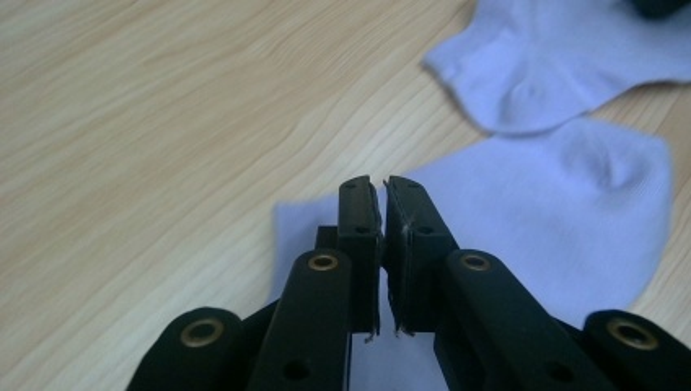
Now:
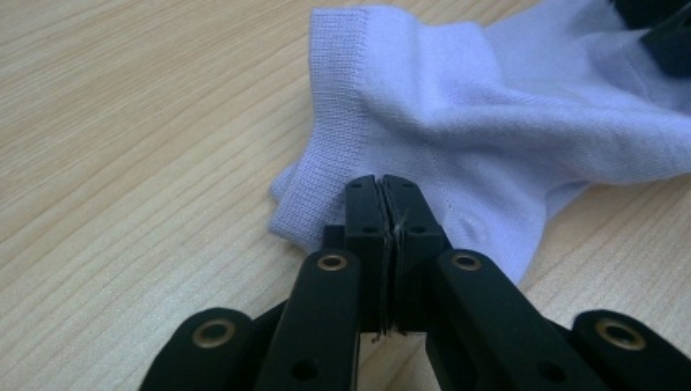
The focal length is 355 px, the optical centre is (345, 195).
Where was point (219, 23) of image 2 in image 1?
[201, 130]
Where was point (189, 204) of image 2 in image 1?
hidden
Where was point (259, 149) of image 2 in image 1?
[238, 271]
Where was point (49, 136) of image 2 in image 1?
[45, 258]
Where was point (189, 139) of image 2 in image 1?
[174, 260]
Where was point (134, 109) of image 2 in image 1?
[123, 228]
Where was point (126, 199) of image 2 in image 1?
[116, 327]
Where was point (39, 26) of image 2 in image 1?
[37, 137]
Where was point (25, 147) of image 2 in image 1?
[23, 271]
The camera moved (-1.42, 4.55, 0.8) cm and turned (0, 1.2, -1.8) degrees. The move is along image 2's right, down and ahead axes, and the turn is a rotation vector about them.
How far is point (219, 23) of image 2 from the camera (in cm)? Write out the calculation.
Same point in image 1: (201, 130)
Lens distortion: small
Corrected for the turn = (201, 130) rotated by (0, -1.2, 1.8) degrees = (194, 125)
Disparity in y = 125 - 23 = 102 px
Pixels from centre = 125 - 195 = -70 px
Depth = (focal length · move down - pixels from centre · move ahead) / disparity = (355 · 4.55 - (-70) · 0.8) / 102 = (1615.25 - (-56)) / 102 = 1671.25 / 102 = 16.4 cm
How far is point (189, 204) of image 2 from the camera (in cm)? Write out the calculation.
Same point in image 1: hidden, so can't triangulate
Depth ≈ 12.1 cm
